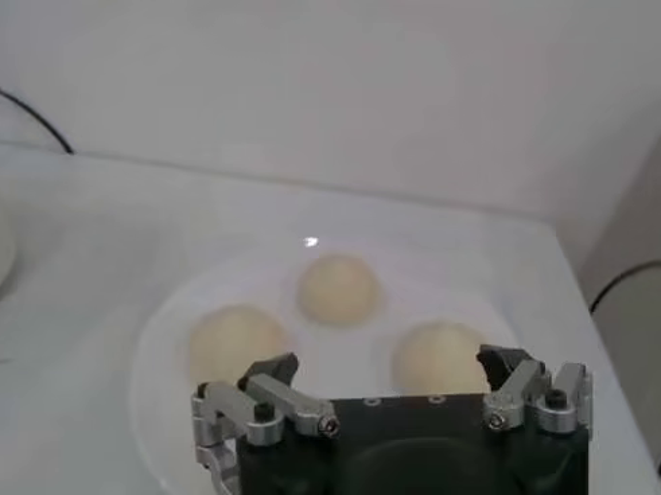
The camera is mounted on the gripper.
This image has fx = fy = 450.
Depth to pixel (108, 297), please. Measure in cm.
approx. 45.5 centimeters
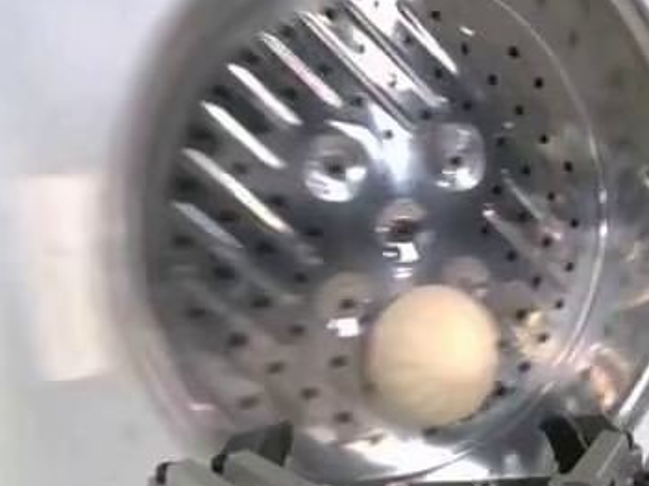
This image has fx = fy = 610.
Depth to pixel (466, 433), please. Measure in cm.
approx. 32.8 centimeters
